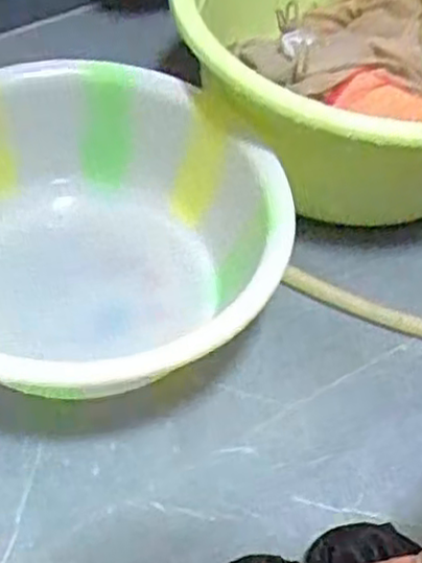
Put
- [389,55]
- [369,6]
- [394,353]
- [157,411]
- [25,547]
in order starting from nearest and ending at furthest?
[25,547] < [157,411] < [394,353] < [389,55] < [369,6]

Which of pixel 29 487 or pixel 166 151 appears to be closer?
pixel 29 487

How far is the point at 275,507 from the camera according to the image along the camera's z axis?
0.592m

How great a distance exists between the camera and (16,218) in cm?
74.1

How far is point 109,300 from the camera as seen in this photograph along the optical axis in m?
0.732

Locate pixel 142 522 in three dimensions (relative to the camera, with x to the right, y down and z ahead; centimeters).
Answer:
(-5.3, 18.9, 56.5)

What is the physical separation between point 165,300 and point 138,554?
0.270 meters

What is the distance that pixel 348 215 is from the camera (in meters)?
0.802

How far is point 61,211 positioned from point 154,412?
0.795ft

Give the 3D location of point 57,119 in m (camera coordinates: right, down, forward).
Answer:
(-0.148, -0.151, 0.747)

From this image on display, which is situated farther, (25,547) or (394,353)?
(394,353)

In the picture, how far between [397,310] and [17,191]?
388 millimetres

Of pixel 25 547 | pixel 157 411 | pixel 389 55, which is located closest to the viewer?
pixel 25 547

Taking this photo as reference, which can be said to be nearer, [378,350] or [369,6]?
[378,350]

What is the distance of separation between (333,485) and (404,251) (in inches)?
11.15

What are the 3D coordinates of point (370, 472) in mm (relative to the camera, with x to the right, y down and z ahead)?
(133, 160, 623)

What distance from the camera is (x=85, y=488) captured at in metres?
0.580

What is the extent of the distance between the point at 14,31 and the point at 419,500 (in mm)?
716

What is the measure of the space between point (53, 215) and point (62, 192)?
31mm

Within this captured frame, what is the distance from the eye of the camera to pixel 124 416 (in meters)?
0.626

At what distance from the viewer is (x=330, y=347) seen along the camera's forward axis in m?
0.700

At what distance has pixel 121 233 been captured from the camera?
0.761 metres

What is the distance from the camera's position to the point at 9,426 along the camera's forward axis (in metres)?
0.606
